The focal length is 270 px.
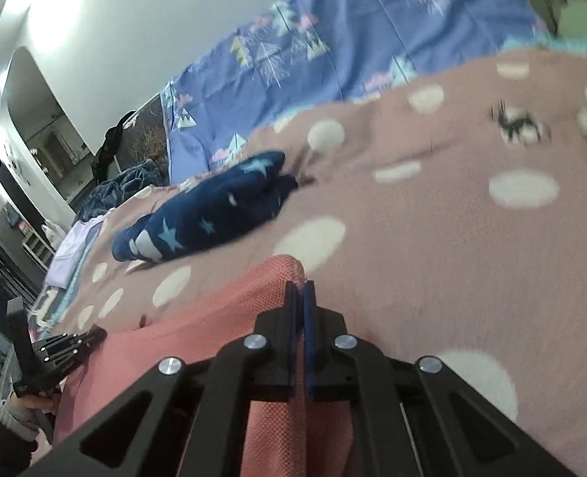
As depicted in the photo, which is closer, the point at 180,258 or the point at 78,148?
the point at 180,258

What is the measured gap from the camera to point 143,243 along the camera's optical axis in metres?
0.43

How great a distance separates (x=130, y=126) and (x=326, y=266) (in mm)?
1360

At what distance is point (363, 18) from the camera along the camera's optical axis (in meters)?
0.62

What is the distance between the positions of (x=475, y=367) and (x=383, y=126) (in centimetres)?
41.9

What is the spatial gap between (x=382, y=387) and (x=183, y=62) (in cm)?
136.6

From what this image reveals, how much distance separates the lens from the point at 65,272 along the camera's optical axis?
690 mm

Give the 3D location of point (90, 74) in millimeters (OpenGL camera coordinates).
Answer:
(-1283, 985, -1111)

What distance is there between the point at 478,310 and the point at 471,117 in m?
0.34

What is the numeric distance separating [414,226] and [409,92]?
373 mm

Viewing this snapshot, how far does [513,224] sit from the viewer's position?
14.0cm

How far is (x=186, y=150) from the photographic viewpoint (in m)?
0.96

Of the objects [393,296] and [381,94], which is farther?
[381,94]

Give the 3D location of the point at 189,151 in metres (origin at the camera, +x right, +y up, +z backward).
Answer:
(-0.400, 0.325, -0.952)

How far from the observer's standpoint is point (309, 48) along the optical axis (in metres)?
0.71

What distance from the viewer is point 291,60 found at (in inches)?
29.55

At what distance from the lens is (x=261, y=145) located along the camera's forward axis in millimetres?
594

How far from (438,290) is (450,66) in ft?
2.40

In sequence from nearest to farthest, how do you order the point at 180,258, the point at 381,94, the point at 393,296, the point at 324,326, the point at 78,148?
the point at 324,326
the point at 393,296
the point at 180,258
the point at 381,94
the point at 78,148

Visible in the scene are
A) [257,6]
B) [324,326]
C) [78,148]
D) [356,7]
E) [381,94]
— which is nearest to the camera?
[324,326]

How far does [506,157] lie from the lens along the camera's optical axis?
235mm

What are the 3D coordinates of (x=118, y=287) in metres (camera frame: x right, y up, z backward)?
(-0.333, -0.101, -0.441)

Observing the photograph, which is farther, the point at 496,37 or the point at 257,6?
the point at 257,6
